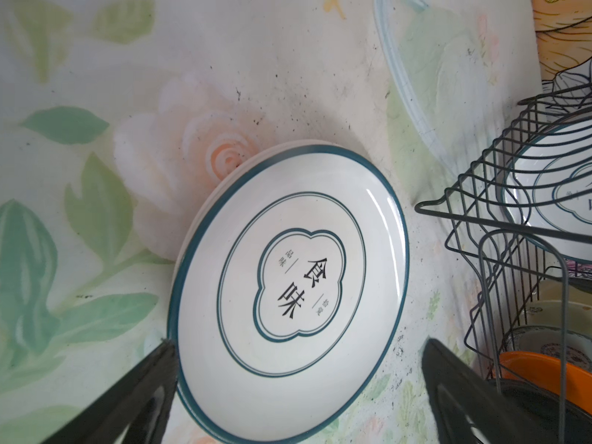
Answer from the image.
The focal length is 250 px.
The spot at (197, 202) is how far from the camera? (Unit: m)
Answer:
0.145
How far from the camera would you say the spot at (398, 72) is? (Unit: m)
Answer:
0.216
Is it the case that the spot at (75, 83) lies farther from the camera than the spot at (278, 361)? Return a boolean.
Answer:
false
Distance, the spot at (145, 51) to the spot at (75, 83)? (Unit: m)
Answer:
0.034
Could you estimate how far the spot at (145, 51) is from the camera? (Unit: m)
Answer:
0.123
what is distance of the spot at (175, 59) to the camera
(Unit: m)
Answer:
0.130
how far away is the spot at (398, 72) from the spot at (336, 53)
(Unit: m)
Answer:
0.071
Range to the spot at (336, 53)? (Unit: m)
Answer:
0.180
